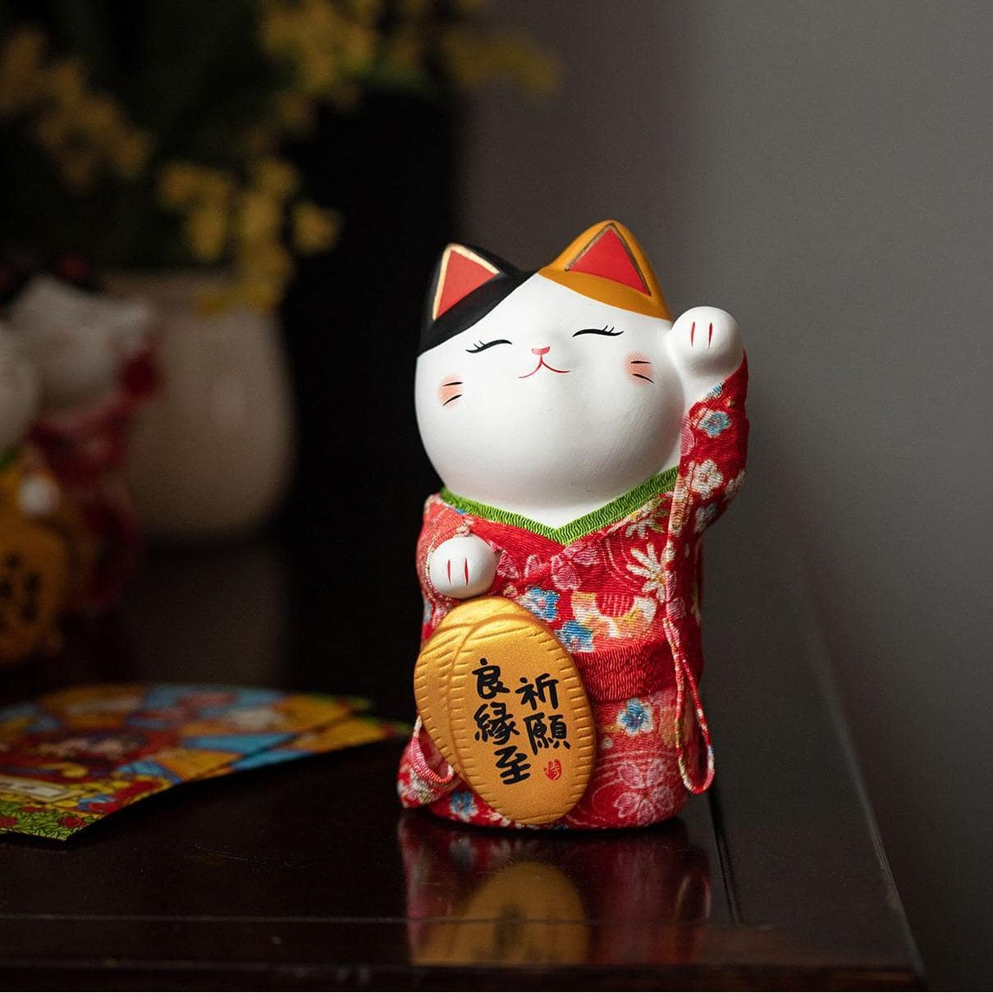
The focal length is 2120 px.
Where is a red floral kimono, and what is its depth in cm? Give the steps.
Pixel: (608, 623)
Edge pixels: (548, 825), (743, 360)
Apparent size = √((743 − 548)² + (825 − 360)²) = 504 px
Actual size ≈ 12.7 cm
Depth = focal length × actual size / apparent size = 2120 × 12.7 / 504 = 53.4 cm
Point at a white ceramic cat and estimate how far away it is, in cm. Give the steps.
Pixel: (558, 386)
Edge pixels: (430, 579), (656, 281)
Apparent size = √((656 − 430)² + (579 − 281)²) = 374 px
Actual size ≈ 9.3 cm
Depth = focal length × actual size / apparent size = 2120 × 9.3 / 374 = 52.7 cm
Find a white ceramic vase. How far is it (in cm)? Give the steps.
Pixel: (208, 414)
Edge pixels: (203, 273), (214, 537)
Apparent size = √((214 − 203)² + (537 − 273)²) = 264 px
Actual size ≈ 11.6 cm
Depth = focal length × actual size / apparent size = 2120 × 11.6 / 264 = 93.2 cm
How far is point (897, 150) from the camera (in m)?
0.906
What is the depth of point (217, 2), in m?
0.923
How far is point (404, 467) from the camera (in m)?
1.141
